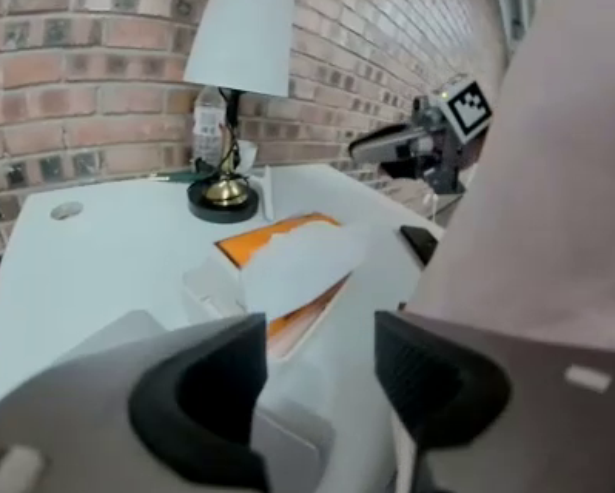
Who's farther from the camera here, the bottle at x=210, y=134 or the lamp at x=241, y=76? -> the bottle
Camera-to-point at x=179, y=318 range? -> 22.0 cm
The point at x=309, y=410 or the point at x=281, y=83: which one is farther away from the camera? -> the point at x=281, y=83
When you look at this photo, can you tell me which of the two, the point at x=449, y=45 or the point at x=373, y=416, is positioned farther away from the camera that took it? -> the point at x=449, y=45
